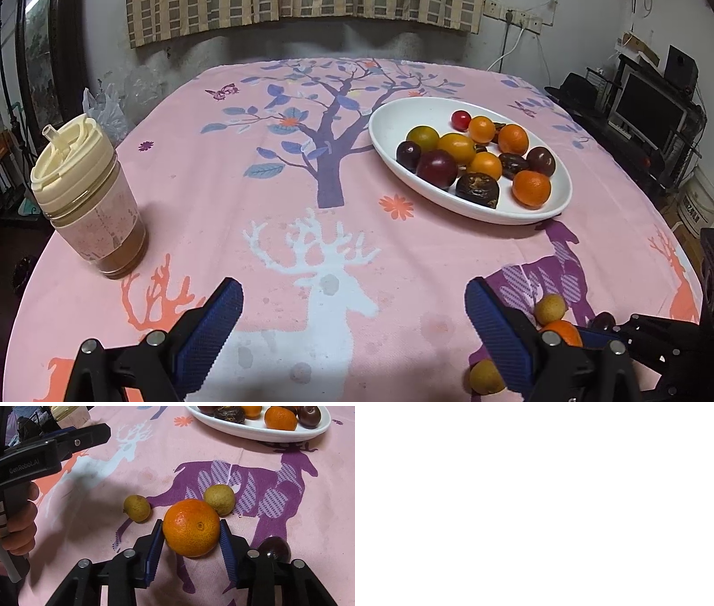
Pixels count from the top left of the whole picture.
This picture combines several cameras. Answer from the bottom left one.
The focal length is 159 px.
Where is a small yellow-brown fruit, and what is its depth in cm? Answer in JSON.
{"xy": [219, 500], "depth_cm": 12.1}
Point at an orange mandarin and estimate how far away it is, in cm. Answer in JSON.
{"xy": [191, 527], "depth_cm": 10.1}
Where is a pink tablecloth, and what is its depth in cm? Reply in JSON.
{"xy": [319, 514], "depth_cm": 11.1}
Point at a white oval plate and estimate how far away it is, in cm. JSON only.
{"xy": [255, 432], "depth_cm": 14.9}
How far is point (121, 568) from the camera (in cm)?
6.5
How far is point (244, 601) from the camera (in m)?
0.086
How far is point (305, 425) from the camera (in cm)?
18.0
